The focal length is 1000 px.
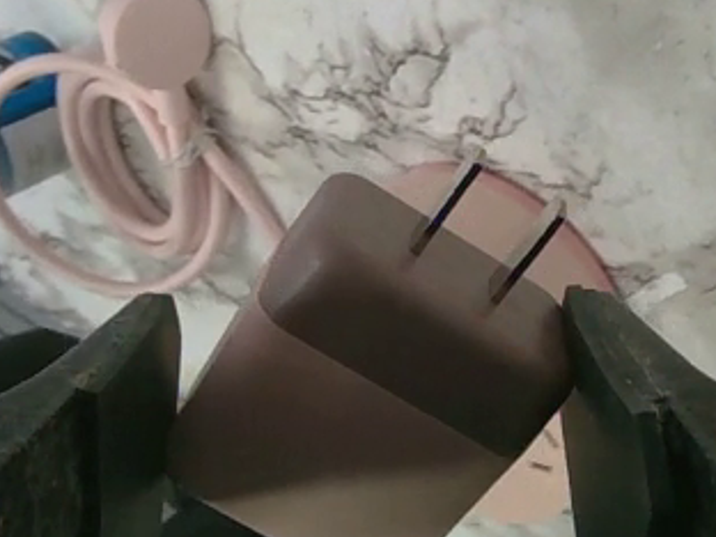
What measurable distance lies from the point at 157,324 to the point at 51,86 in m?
0.330

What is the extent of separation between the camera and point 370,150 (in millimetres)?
316

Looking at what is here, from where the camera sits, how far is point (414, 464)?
133 millimetres

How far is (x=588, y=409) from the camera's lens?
0.122 metres

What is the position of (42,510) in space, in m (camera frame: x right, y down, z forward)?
(-0.027, 0.020, 0.088)

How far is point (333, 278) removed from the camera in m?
0.123

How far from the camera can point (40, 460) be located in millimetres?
89

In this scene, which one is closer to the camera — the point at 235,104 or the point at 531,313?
the point at 531,313

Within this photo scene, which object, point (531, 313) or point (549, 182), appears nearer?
point (531, 313)

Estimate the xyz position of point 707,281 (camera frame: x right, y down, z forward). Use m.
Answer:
(0.088, 0.003, 0.245)

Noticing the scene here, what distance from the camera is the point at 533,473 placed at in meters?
0.286

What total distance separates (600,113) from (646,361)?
0.145 m

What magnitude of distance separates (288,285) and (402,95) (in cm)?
17.8

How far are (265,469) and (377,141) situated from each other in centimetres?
18.9

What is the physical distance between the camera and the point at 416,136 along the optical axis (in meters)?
0.297

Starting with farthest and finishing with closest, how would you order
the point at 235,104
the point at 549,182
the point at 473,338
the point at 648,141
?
1. the point at 235,104
2. the point at 549,182
3. the point at 648,141
4. the point at 473,338

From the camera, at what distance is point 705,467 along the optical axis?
0.081 meters

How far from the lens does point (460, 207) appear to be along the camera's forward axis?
0.893 ft

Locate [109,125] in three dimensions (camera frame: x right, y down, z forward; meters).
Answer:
(-0.105, -0.062, 0.428)

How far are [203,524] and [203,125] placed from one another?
0.203 meters

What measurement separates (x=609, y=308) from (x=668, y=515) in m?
0.046

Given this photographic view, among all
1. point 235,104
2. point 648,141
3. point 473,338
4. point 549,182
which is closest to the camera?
point 473,338
